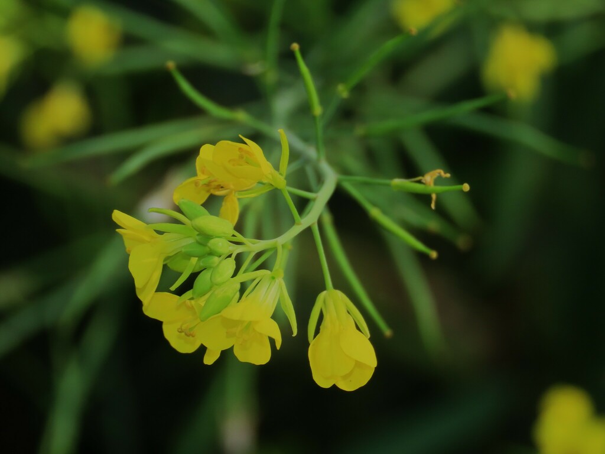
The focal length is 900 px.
### Could you check if the drooping yellow blossom at (227, 174) is closer to the camera than 2 inches? (yes/no)
no

### depth from camera for pixel (339, 319)
4.3 inches

### For this image, determine the depth of the green flower bud at (212, 226).
4.0 inches

### Tell me the distance from the viewpoint to the yellow petal at (329, 355).
4.2 inches

### Depth to the yellow flower cluster at (224, 285), please.
4.1 inches

